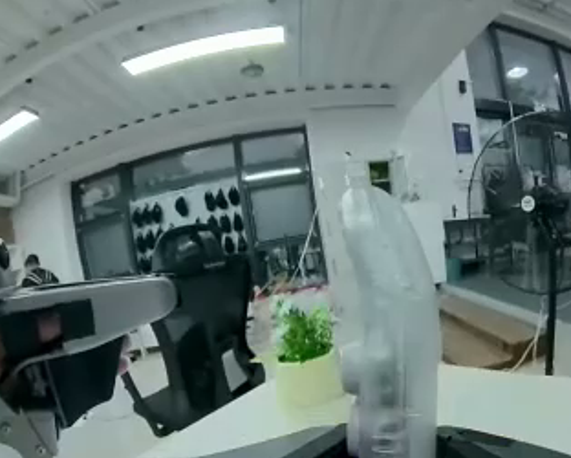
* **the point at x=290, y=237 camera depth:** 3.74 metres
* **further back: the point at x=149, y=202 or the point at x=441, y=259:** the point at x=149, y=202
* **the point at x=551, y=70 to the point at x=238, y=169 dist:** 6.02 metres
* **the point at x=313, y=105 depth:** 3.52 metres
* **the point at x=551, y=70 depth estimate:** 3.59 metres
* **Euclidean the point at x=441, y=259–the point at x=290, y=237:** 1.95 metres
